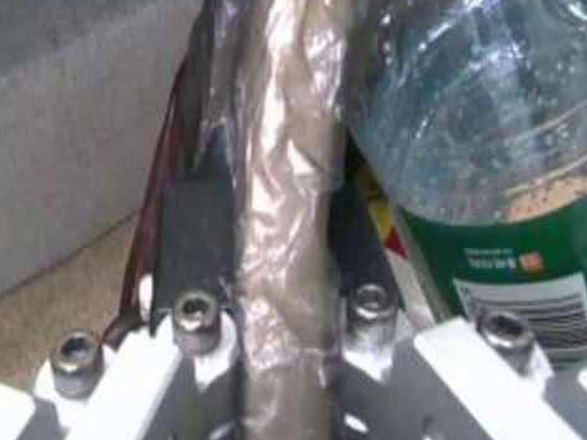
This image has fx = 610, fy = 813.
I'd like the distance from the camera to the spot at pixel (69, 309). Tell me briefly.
Depth: 0.437 m.

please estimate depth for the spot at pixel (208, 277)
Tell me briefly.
Roughly 0.107 m from the viewpoint.

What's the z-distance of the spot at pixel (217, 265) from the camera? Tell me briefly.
Around 0.109 m.

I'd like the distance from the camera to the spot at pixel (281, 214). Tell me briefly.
Maybe 0.104 m.

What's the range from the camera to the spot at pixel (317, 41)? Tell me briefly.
Estimated at 0.105 m.

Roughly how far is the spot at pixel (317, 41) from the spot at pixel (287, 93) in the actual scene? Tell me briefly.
Best guess: 0.008 m.

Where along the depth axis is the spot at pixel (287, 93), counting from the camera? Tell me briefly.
0.105 m.

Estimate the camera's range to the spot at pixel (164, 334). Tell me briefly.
Roughly 0.098 m.

